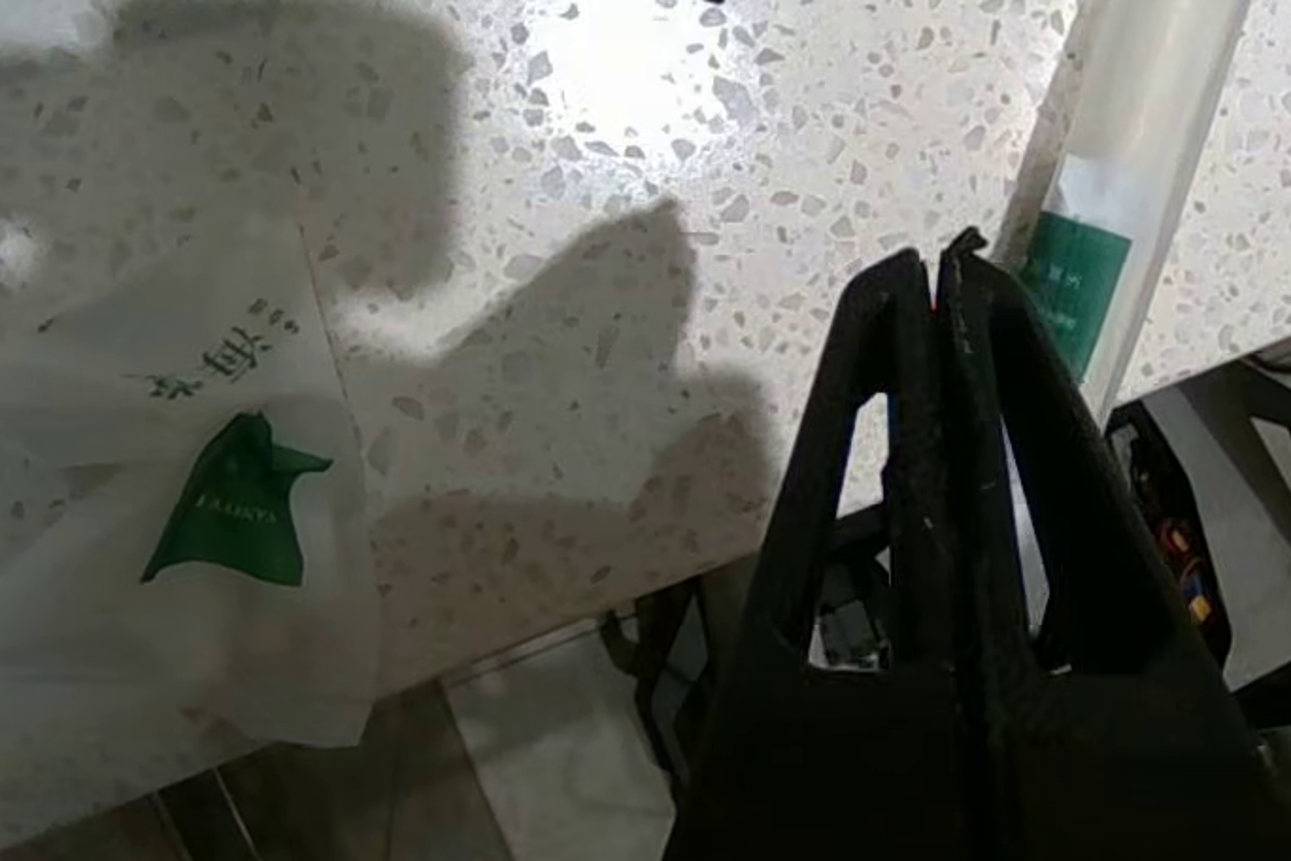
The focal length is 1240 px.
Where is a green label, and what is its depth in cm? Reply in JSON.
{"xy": [229, 529], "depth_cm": 18.3}
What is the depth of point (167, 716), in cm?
20.9
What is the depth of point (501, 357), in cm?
21.4
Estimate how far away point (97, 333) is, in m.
0.18
